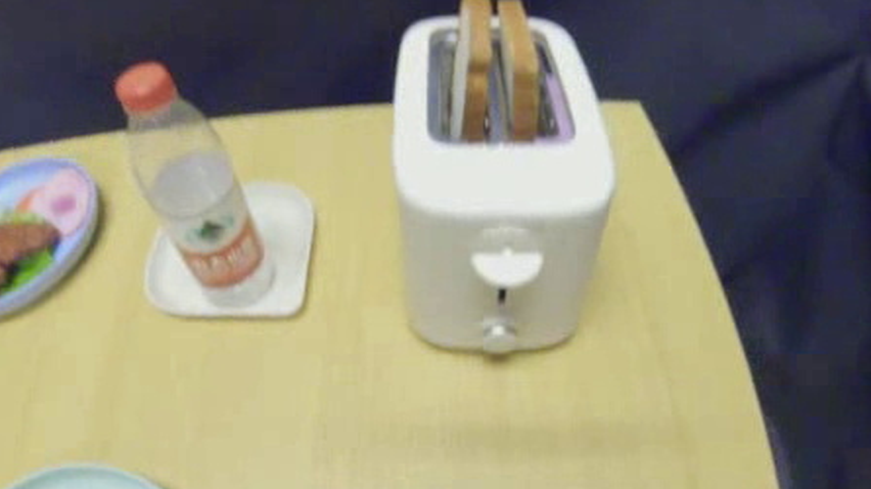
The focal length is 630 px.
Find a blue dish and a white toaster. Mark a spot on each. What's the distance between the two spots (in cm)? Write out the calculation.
Blue dish: at (32, 192), depth ≈ 57.6 cm
White toaster: at (502, 196), depth ≈ 31.1 cm
Difference in the image plane ≈ 43.0 cm
Depth difference = 57.6 − 31.1 = 26.5 cm
Total distance = √(difference in the image plane² + depth difference²) = √(43.0² + 26.5²) = 50.5 cm
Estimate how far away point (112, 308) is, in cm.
49.4
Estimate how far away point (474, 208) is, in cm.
31.4
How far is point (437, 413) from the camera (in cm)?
41.1
